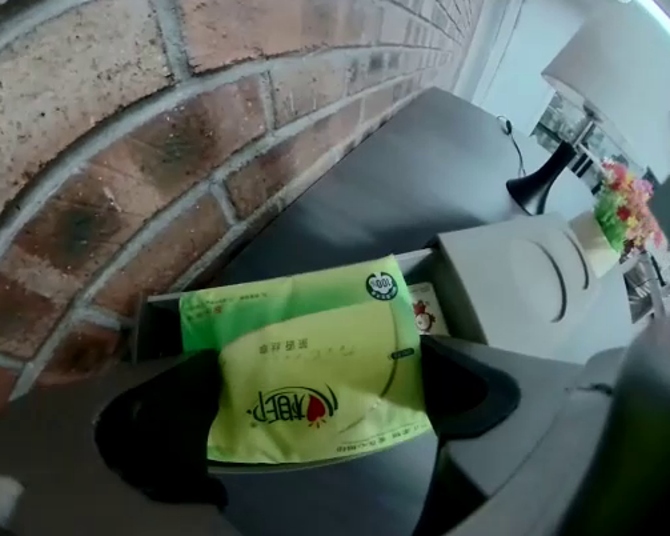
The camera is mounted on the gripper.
camera depth of the green tissue pack at (315, 399) - 9.9 centimeters
pixel (253, 406) observed depth - 9.4 centimeters
Euclidean pixel (409, 291)–pixel (131, 278) - 21.0 centimeters
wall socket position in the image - Not found
